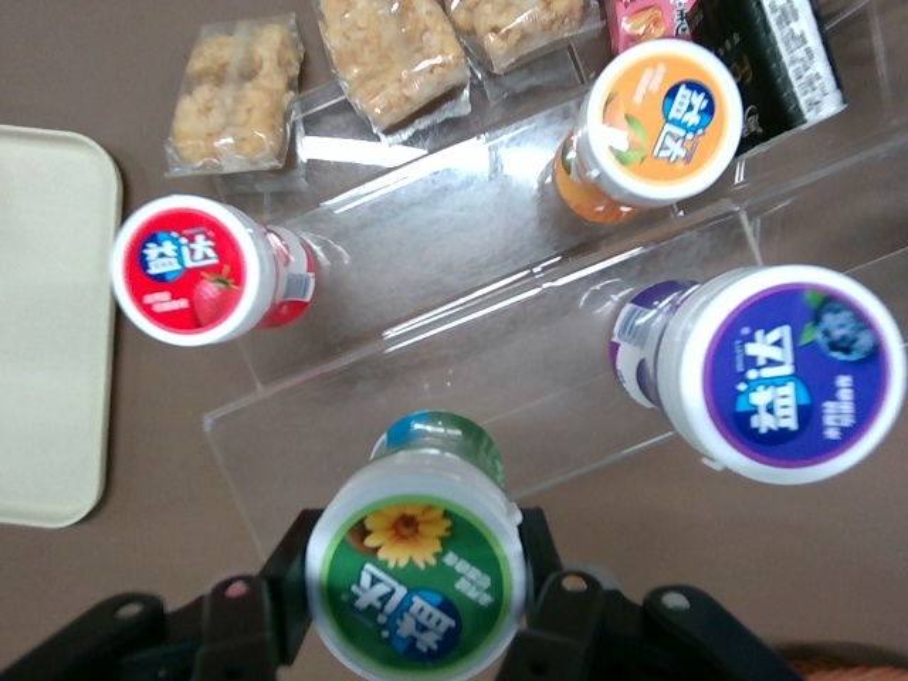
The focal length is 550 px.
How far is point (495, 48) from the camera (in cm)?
30.0
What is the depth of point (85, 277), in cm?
36.9
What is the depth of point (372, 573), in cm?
12.7
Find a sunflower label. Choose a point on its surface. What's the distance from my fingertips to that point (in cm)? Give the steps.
Where the fingertips would meet: at (425, 529), depth ≈ 15.5 cm
Sunflower label: at (414, 573), depth ≈ 12.7 cm
Forward = object depth - fingertip depth = 12.7 - 15.5 = -2.8 cm
Right of the fingertips ≈ -0.1 cm
Down from the fingertips ≈ 0.1 cm
Distance = sqrt(forward^2 + right^2 + down^2) = sqrt((-2.8)^2 + (-0.1)^2 + 0.1^2) = 2.8 cm
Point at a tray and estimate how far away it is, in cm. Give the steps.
Location: (58, 178)
Edges: (60, 131), (60, 525)
Span in the image = 525 - 131 = 394 px
Real span ≈ 26.7 cm
Distance = focal length * real span / span in the image = 550 * 26.7 / 394 = 37.3 cm
